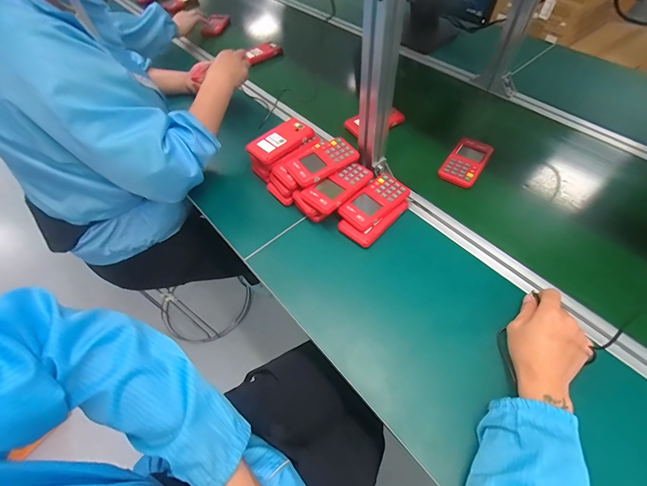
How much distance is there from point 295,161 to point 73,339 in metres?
0.417

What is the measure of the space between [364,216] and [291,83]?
69.0cm

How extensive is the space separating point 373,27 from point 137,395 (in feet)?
1.703

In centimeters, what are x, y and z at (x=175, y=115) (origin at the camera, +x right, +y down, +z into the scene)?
(-25.5, -21.9, 55.2)

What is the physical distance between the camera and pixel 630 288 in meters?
1.240

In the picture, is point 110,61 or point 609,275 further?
point 609,275

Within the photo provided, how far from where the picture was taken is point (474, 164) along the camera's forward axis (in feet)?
2.078

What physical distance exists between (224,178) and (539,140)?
1435 mm

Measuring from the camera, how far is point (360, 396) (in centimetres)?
43.7

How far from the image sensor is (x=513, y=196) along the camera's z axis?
1.486 meters

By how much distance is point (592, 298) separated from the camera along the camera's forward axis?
52.81 inches

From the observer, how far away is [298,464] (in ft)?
1.566

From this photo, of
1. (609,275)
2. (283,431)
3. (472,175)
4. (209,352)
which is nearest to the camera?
(283,431)

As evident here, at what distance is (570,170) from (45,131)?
2.528 m

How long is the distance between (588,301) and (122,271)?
171.0 cm

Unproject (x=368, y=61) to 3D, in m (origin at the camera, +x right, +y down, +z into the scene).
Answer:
(0.067, -0.266, 0.468)

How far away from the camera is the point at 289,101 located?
1.059 meters

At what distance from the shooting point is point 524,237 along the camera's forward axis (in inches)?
57.85

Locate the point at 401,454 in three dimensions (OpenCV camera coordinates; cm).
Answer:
(21.5, 58.0, 87.8)

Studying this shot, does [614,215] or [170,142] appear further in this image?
[614,215]

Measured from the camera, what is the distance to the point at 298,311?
514mm

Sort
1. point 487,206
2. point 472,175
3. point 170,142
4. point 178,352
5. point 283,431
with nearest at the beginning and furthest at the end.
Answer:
point 178,352 < point 283,431 < point 170,142 < point 472,175 < point 487,206

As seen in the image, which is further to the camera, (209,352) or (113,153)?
(209,352)
